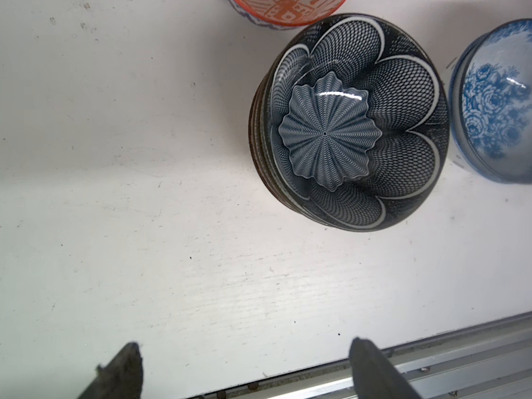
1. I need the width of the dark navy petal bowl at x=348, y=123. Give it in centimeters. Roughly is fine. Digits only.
11
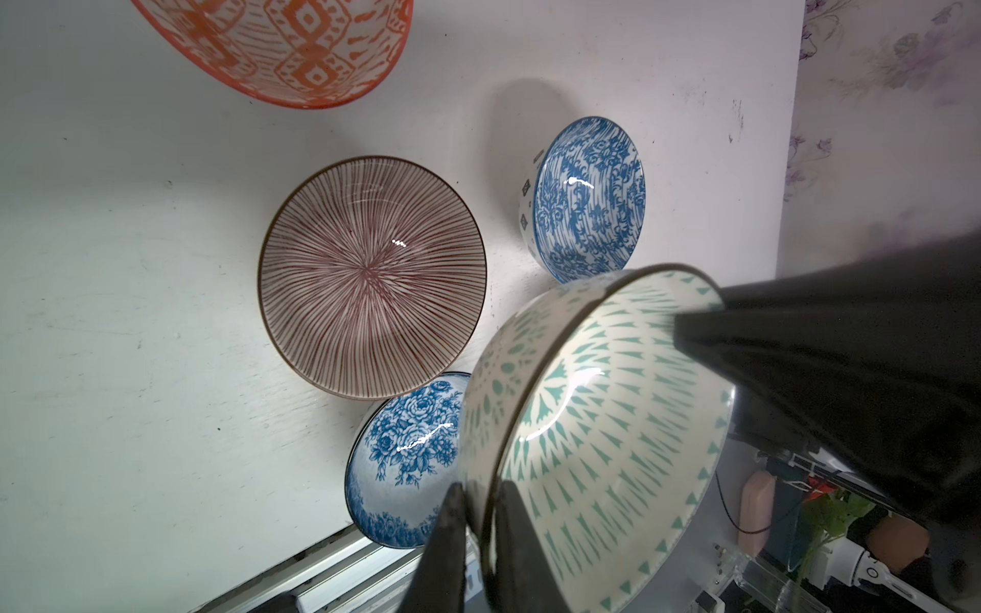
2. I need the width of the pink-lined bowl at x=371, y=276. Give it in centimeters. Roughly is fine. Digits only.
11
